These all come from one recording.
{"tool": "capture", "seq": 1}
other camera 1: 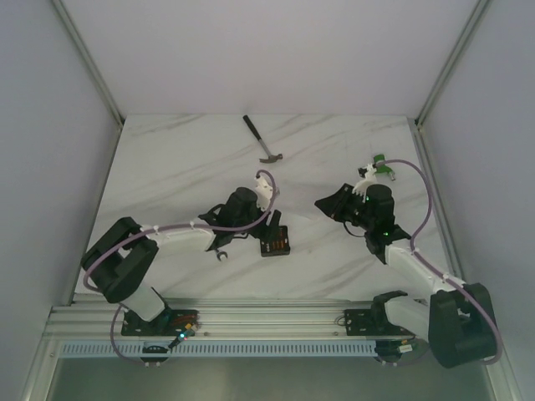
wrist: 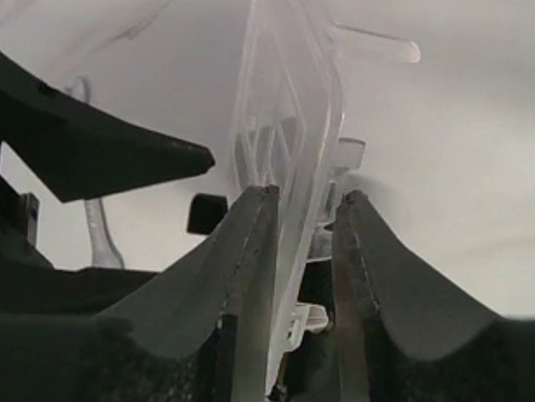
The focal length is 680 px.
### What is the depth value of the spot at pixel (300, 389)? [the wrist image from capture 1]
about 29.8 cm

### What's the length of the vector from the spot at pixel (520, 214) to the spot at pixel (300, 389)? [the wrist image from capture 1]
about 11.9 cm

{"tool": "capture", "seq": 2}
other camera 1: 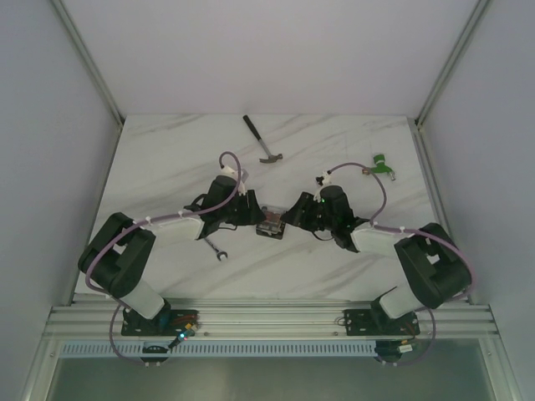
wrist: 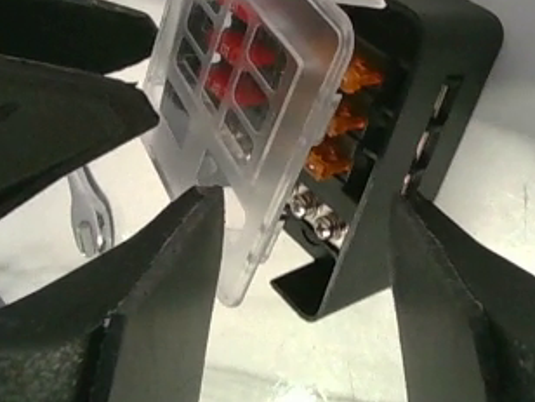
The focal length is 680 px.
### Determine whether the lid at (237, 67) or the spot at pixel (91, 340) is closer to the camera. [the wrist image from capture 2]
the spot at pixel (91, 340)

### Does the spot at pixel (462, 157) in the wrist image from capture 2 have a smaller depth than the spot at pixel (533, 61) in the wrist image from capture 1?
yes

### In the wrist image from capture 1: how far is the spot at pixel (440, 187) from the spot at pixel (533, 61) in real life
about 6.1 cm

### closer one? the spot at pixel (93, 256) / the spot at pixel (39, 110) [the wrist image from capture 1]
the spot at pixel (39, 110)

